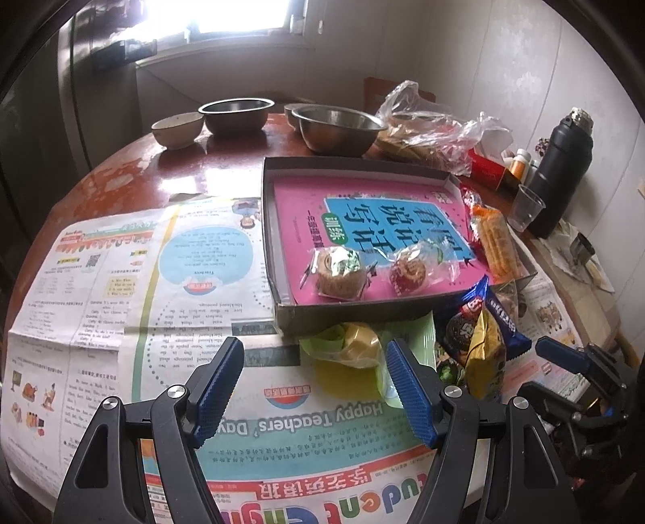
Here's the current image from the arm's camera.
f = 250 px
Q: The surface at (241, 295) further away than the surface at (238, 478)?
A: Yes
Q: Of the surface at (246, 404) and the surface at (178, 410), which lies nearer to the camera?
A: The surface at (178, 410), I think.
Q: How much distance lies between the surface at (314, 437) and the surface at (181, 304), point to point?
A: The distance is about 14.2 cm.
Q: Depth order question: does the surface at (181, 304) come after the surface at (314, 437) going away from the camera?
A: Yes
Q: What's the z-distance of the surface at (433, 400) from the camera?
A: I'd say 6.9 cm.
